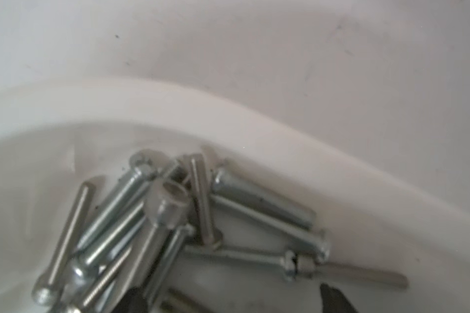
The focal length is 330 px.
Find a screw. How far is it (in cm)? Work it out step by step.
Location: (232, 186)
Opposite edges: (212, 174), (316, 217)
Span in pixels = sqrt((316 - 212)^2 + (217 - 174)^2) = 113 px
True span: about 3.5 cm
Depth = focal length * true span / span in pixels = 330 * 3.5 / 113 = 10.2 cm
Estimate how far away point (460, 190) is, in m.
0.107
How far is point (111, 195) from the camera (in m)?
0.101
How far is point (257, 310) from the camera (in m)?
0.105
